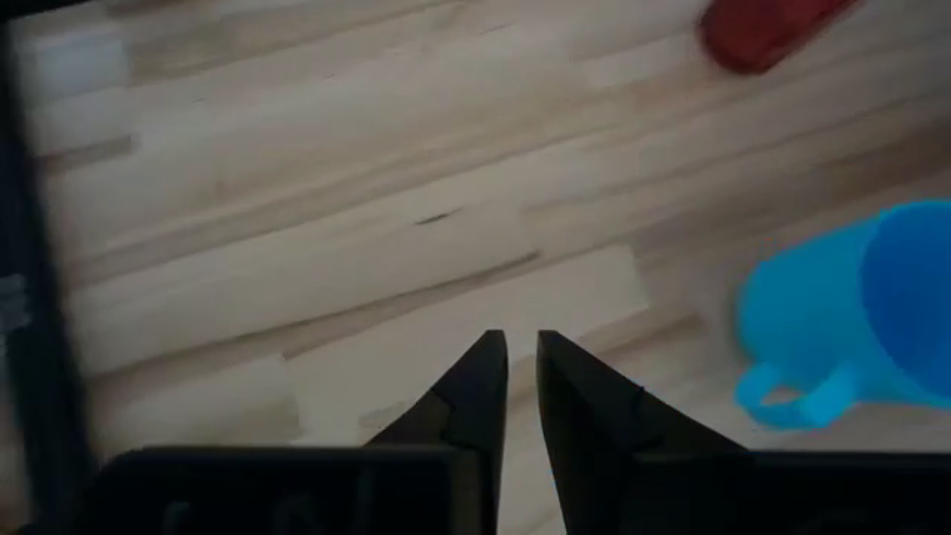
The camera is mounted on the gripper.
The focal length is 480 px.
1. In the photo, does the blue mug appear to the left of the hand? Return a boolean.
False
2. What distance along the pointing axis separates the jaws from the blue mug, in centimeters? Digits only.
9.0
